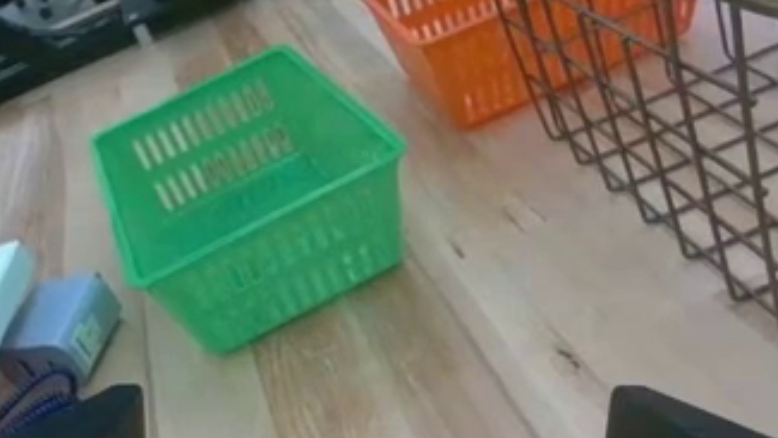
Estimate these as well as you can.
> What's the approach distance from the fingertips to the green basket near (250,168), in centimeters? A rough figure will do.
32
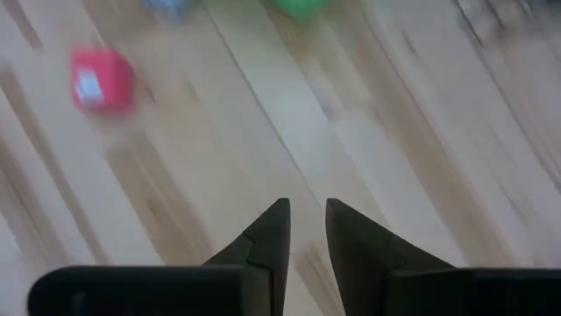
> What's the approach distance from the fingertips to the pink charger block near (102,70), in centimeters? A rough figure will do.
12
